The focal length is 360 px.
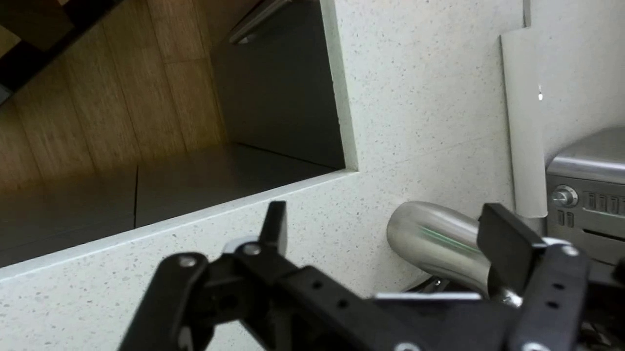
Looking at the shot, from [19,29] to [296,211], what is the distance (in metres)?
0.721

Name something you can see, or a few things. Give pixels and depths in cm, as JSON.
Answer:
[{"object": "taller steel jug", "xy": [434, 239], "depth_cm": 42.5}, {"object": "toaster", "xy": [591, 194], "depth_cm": 56.8}]

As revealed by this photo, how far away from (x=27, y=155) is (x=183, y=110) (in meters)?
0.462

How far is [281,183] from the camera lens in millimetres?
474

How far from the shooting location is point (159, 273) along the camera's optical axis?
10.2 centimetres

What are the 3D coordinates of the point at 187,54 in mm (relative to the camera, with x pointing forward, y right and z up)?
(1192, -423, 409)

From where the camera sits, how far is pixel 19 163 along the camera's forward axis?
1.050 metres

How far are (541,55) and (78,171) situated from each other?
1.234 metres

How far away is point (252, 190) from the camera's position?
468mm

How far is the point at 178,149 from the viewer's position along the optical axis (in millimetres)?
1224

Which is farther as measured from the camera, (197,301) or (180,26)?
(180,26)

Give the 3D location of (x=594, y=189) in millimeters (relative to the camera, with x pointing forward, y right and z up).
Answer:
(561, 438, -20)

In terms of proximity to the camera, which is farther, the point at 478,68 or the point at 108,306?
the point at 478,68

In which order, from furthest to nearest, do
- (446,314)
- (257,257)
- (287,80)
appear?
(287,80) → (257,257) → (446,314)

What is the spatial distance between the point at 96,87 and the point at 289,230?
0.996 metres

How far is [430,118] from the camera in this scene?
0.490 meters

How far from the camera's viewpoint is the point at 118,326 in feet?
1.149

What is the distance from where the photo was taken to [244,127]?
0.974m
